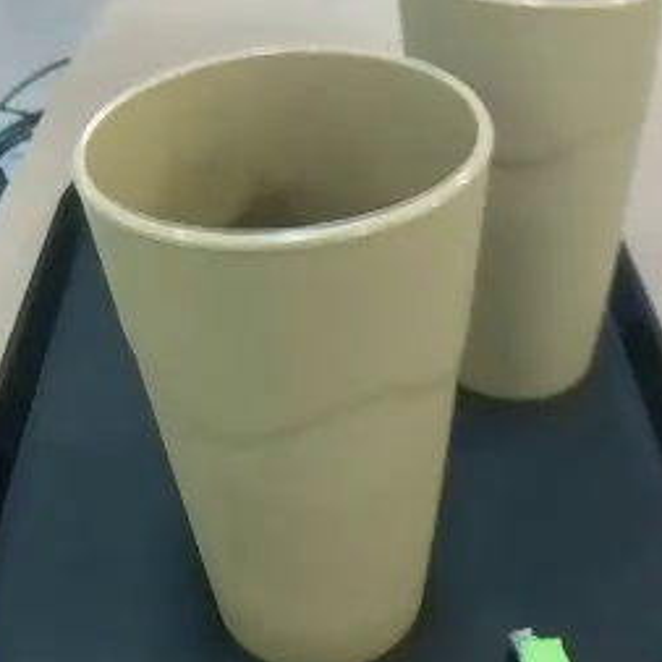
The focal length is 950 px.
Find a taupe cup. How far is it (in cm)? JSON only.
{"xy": [283, 202], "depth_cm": 24.3}
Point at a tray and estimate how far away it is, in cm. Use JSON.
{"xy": [584, 524], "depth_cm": 29.9}
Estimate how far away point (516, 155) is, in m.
0.27
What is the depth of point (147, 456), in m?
0.35
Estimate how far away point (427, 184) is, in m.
0.22
